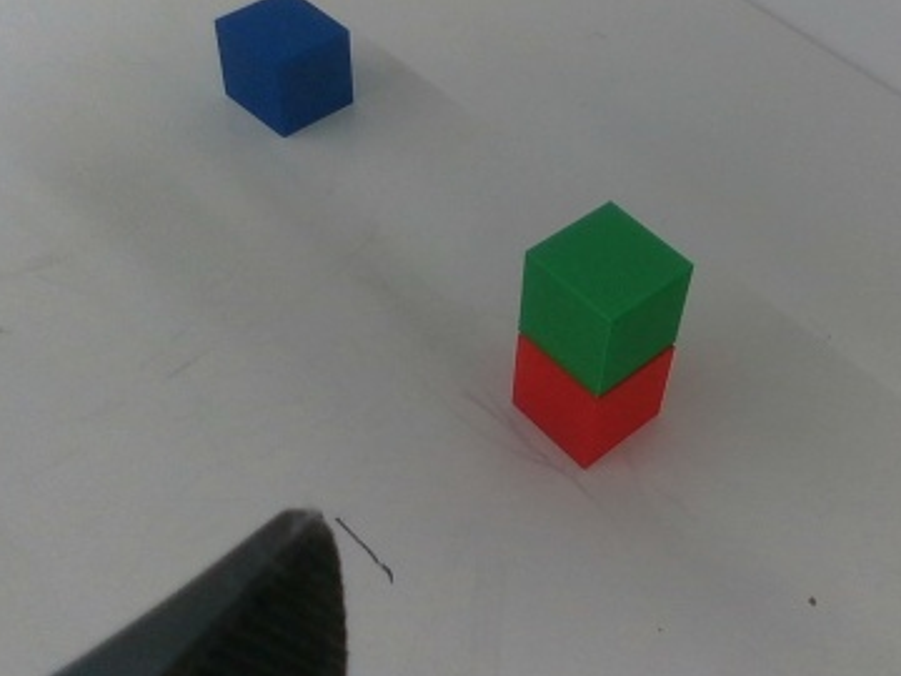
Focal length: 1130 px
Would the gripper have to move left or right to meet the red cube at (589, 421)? My answer: left.
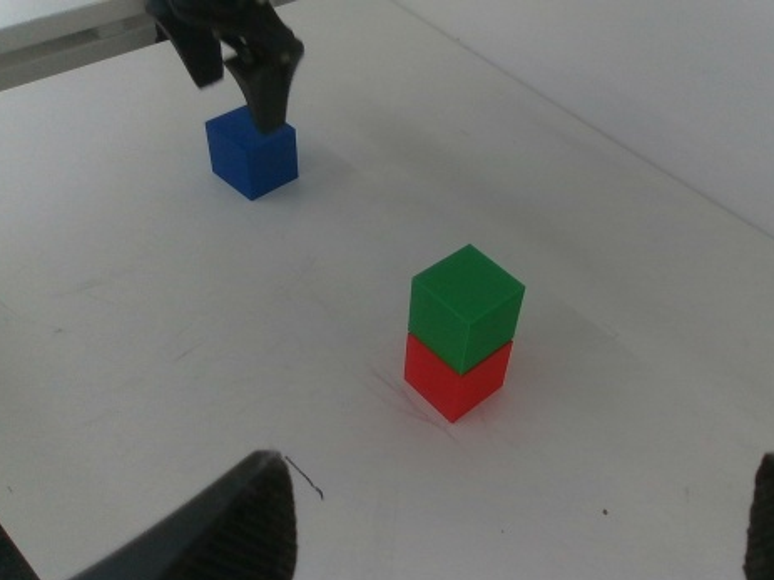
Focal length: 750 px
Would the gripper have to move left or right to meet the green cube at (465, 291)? My answer: left.
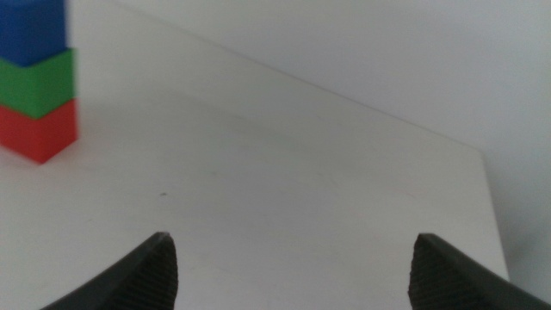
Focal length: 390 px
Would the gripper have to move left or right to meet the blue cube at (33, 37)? My answer: left.
